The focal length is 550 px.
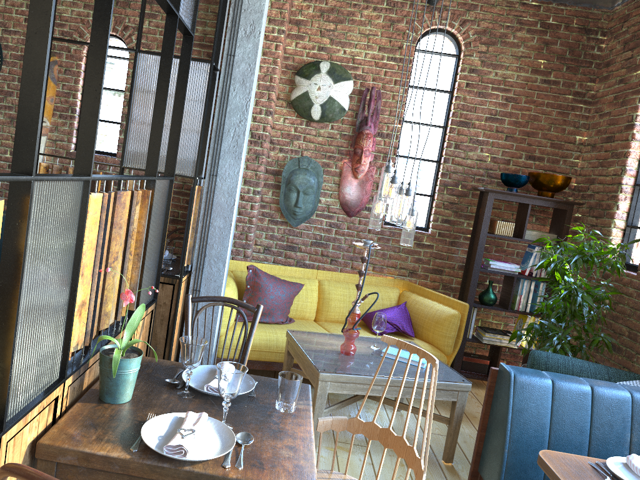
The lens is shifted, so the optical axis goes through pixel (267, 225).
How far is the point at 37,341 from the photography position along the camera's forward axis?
1423 millimetres

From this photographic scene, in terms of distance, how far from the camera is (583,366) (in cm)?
336

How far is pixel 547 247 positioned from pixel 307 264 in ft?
6.36

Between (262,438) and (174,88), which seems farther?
(174,88)

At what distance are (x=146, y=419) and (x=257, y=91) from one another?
331cm

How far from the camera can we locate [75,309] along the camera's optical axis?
1.63 m

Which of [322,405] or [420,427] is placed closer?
[322,405]

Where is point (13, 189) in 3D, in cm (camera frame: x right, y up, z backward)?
(-56, 8, -122)

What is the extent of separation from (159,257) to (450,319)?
2.56 m

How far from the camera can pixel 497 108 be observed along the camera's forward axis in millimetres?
4774

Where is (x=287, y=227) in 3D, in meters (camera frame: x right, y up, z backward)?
(0.18, -0.01, -4.96)

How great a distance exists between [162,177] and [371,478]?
1935 mm

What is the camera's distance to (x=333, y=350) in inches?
133

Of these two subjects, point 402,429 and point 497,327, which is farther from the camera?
point 497,327

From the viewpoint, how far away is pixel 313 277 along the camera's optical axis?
473 cm

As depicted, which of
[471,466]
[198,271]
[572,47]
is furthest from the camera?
[572,47]

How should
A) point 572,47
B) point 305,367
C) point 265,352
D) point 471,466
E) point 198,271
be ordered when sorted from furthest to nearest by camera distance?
point 572,47
point 265,352
point 198,271
point 305,367
point 471,466

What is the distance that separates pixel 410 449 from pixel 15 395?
4.19 feet

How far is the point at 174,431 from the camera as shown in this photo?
63.3 inches

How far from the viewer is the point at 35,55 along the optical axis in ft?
3.91

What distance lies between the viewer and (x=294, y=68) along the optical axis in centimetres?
482

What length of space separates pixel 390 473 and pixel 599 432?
1.10 metres

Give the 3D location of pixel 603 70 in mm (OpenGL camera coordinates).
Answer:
(2805, 1295, -4607)
